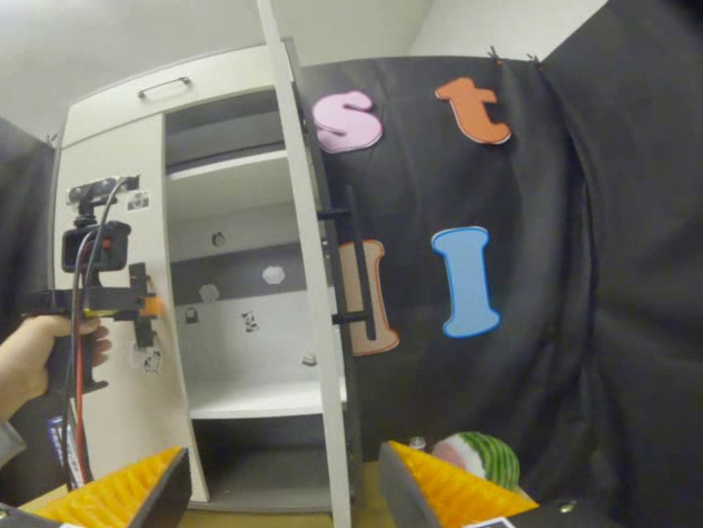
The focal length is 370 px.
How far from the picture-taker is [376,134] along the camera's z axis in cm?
91.7

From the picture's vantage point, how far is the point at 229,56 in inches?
22.70

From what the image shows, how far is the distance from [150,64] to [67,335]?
213.5 cm

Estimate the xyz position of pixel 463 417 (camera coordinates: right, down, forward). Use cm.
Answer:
(32.1, 44.9, 85.1)

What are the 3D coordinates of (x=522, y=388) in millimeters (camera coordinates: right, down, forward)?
(485, 359, 845)

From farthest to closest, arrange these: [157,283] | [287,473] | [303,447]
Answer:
1. [303,447]
2. [287,473]
3. [157,283]

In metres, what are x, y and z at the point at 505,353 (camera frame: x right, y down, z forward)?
(0.414, 0.248, 0.850)

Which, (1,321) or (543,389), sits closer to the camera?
(1,321)

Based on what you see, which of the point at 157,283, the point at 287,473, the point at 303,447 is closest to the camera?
the point at 157,283

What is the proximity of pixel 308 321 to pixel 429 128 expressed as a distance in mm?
669

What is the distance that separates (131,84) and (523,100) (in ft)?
3.42

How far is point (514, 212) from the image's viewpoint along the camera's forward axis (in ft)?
2.90

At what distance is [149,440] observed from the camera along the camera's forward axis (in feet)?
1.47

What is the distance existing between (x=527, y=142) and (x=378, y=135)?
1.436 ft

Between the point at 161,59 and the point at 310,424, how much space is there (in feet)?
7.30

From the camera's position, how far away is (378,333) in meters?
0.87

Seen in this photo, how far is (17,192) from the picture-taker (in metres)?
0.68

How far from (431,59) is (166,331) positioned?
1.13 m

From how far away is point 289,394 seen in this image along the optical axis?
1.854 ft

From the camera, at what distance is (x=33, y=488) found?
474mm

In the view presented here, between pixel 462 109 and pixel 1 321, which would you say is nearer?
pixel 1 321

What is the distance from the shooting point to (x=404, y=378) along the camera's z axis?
86.1 centimetres
